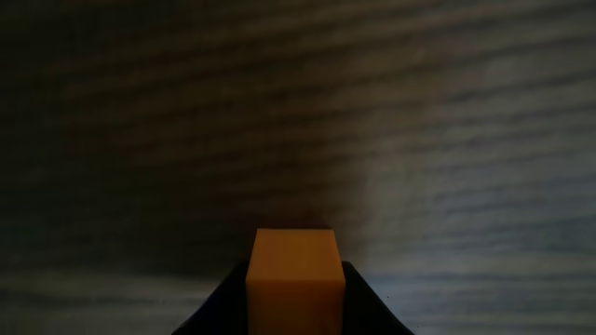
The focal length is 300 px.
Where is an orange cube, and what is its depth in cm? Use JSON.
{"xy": [294, 277], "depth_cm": 7.6}
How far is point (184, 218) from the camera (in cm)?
10.2
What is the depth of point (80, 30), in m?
0.08
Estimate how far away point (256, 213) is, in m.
0.10
